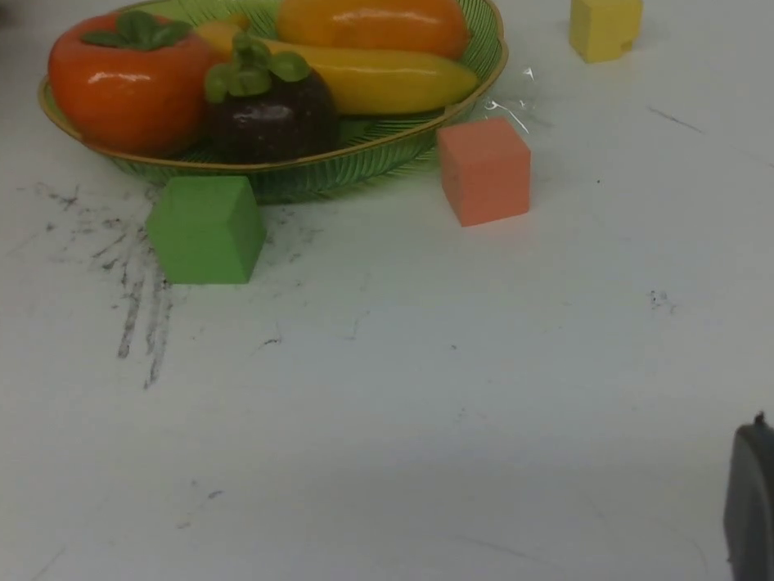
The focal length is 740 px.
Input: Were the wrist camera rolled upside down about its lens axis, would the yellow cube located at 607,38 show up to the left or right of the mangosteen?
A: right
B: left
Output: B: left
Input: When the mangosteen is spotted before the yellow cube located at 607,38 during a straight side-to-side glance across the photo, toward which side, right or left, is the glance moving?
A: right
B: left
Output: A: right
